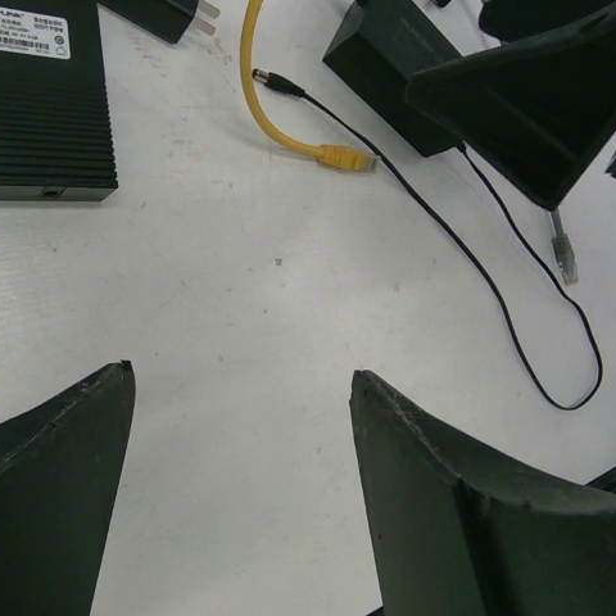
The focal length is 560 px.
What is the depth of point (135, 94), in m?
0.29
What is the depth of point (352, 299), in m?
0.35
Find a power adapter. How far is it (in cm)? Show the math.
Location: (388, 44)
Opposite edges: (373, 108), (442, 36)
Span in pixels = sqrt((442 - 373)^2 + (108 - 36)^2) = 100 px
True span: about 6.5 cm
Depth = focal length * true span / span in pixels = 560 * 6.5 / 100 = 36.4 cm
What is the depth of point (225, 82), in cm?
32.4
